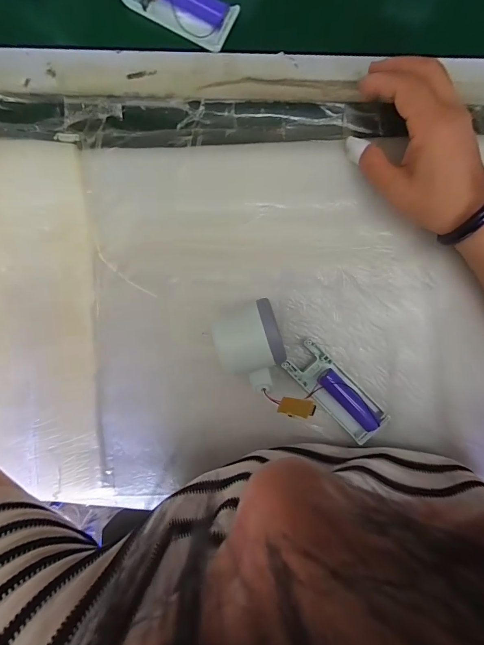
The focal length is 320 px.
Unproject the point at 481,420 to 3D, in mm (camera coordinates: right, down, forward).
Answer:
(228, 94, 301)

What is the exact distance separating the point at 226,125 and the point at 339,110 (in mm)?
103

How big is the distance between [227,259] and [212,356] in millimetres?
96

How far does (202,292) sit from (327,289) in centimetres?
12.1

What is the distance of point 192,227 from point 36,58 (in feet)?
0.709

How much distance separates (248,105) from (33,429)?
0.371 m

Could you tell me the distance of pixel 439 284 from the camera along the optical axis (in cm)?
28.2

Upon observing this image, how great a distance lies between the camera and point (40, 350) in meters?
0.306

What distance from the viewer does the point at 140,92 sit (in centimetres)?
29.7

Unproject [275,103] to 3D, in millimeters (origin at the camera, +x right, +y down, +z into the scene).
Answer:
(30, -199, 287)

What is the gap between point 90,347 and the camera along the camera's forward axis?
31.0 cm

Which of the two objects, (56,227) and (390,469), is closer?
(390,469)

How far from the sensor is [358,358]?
0.989 ft

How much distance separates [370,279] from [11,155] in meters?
0.357

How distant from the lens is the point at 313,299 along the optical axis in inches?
11.84

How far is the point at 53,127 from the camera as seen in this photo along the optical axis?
0.300 metres

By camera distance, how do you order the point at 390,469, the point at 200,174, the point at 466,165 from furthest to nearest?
the point at 200,174, the point at 390,469, the point at 466,165

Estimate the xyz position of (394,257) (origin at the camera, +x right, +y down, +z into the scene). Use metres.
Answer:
(0.138, -0.059, 0.285)

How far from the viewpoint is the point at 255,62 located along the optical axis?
0.288 m

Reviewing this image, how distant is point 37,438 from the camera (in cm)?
31.1

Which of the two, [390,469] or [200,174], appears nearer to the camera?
[390,469]

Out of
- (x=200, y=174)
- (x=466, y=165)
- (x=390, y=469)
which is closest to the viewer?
(x=466, y=165)
